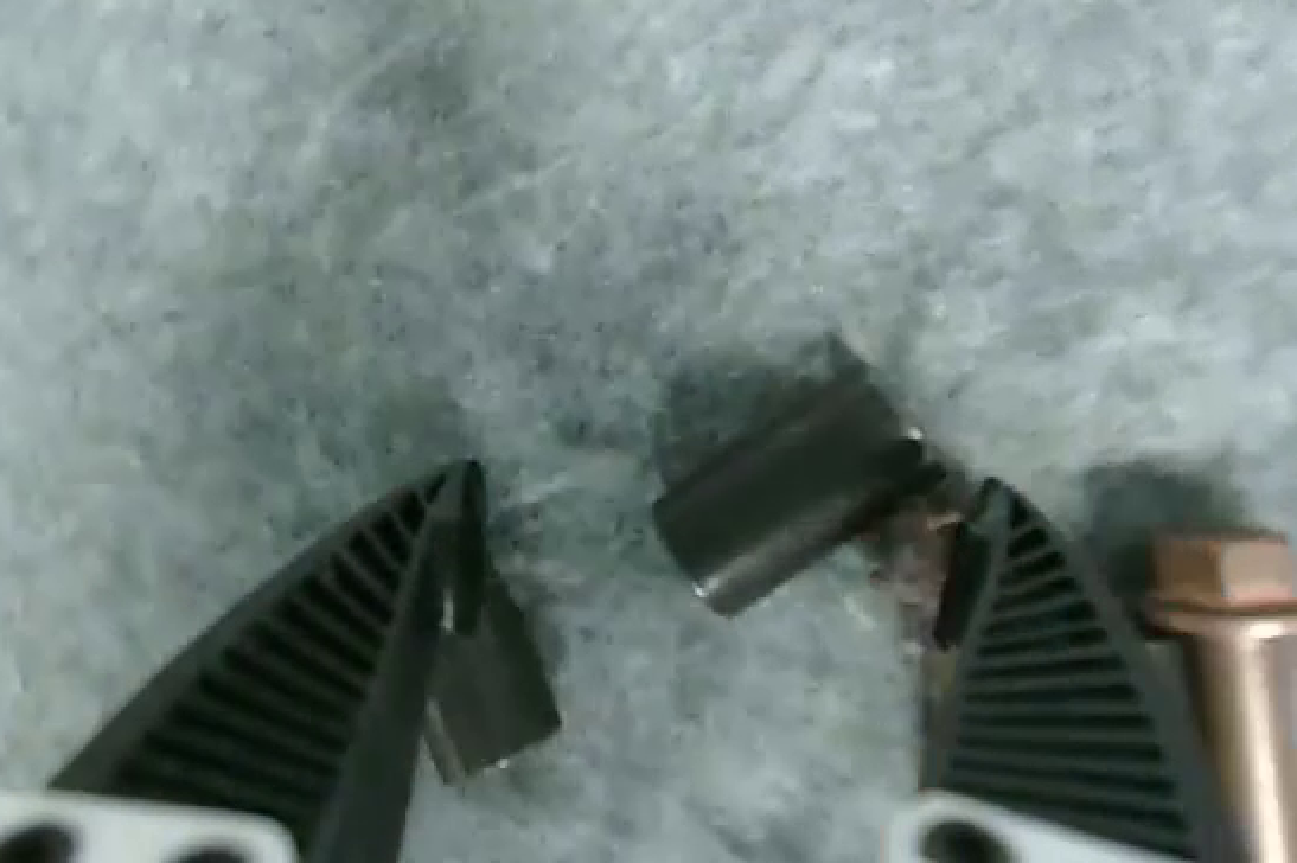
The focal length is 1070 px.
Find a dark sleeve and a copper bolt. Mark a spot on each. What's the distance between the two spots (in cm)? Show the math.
Dark sleeve: pixel (788, 480), depth ≈ 12.8 cm
Copper bolt: pixel (1212, 638), depth ≈ 11.4 cm
Difference in the image plane ≈ 4.5 cm
Depth difference = 12.8 − 11.4 = 1.4 cm
Distance = √(difference in the image plane² + depth difference²) = √(4.5² + 1.4²) = 4.7 cm
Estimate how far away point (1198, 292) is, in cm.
12.9
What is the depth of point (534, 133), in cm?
15.9
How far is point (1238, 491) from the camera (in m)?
0.124
